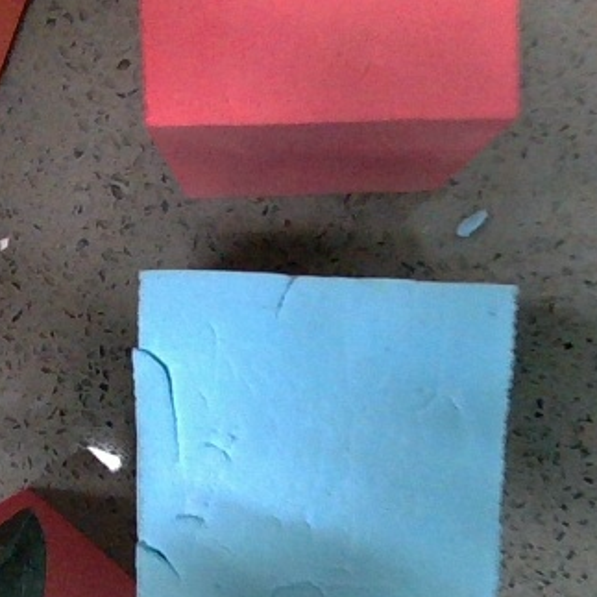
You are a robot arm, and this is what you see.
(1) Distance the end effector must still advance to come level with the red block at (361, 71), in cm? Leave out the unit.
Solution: 4.4
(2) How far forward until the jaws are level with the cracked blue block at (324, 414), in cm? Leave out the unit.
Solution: 2.2
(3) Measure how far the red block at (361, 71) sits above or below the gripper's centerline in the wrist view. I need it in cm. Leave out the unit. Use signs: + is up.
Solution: 5.5
